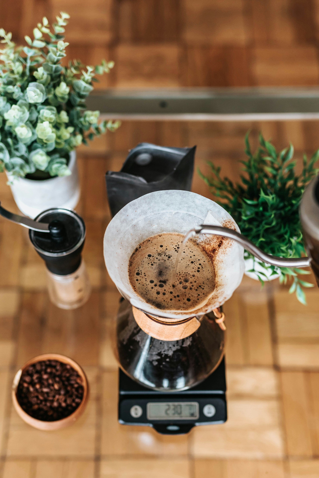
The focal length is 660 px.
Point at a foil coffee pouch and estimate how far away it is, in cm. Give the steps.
Pixel: (149, 173)
Edge pixels: (107, 191), (194, 154)
Apparent span = √((194 − 107)² + (191 − 154)²) = 95 px
True span ≈ 12.9 cm
Distance = focal length × true span ÷ apparent span = 660 × 12.9 ÷ 95 = 89.6 cm
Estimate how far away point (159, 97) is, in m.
1.133
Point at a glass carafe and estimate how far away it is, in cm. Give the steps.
Pixel: (166, 353)
Edge pixels: (114, 346), (221, 359)
Apparent span = √((221 − 114)² + (359 − 346)²) = 108 px
True span ≈ 13.5 cm
Distance = focal length × true span ÷ apparent span = 660 × 13.5 ÷ 108 = 82.5 cm
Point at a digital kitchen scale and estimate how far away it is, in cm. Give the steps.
Pixel: (174, 405)
Edge pixels: (118, 408), (226, 401)
Apparent span = √((226 − 118)² + (408 − 401)²) = 108 px
True span ≈ 14.1 cm
Distance = focal length × true span ÷ apparent span = 660 × 14.1 ÷ 108 = 86.2 cm
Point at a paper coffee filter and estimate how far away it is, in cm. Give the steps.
Pixel: (172, 221)
Edge pixels: (106, 228), (243, 261)
Apparent span = √((243 − 106)² + (261 − 228)²) = 141 px
True span ≈ 15.1 cm
Distance = focal length × true span ÷ apparent span = 660 × 15.1 ÷ 141 = 70.7 cm
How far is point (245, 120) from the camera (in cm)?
109.3
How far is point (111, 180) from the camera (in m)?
0.880
